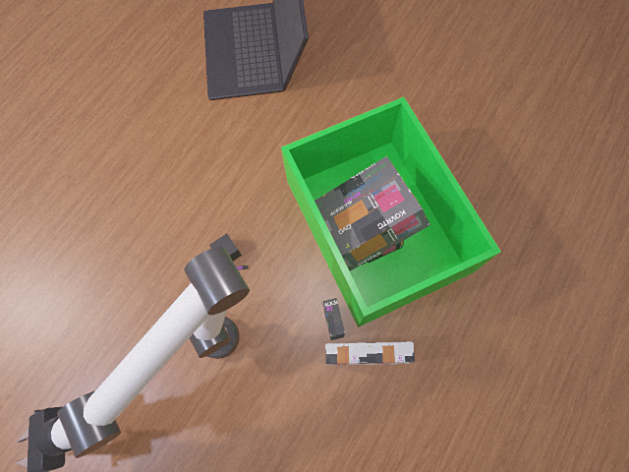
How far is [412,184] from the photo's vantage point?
109.2 cm

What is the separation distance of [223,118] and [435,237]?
0.634 metres

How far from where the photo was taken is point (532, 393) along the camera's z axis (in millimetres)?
931

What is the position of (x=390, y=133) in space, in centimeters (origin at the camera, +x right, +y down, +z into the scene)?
(18.9, -25.5, 108.4)

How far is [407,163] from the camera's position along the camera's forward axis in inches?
42.81

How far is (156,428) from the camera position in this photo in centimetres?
92.7

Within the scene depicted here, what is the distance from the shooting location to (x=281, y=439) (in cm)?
91.4

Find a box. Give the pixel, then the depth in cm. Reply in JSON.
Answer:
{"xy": [370, 353], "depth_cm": 88.4}

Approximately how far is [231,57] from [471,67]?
2.183 feet

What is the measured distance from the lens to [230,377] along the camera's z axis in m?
0.957

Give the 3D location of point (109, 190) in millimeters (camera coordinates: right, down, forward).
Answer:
(-521, -116, 1111)

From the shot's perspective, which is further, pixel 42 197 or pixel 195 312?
pixel 42 197

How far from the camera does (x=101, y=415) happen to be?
677 mm

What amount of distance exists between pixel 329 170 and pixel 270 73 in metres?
0.334

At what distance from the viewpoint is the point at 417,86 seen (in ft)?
3.904

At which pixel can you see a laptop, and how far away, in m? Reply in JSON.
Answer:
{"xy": [253, 47], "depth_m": 1.229}

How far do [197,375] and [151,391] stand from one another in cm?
10.2

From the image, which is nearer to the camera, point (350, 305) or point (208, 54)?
point (350, 305)

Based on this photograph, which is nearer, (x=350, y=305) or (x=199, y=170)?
(x=350, y=305)
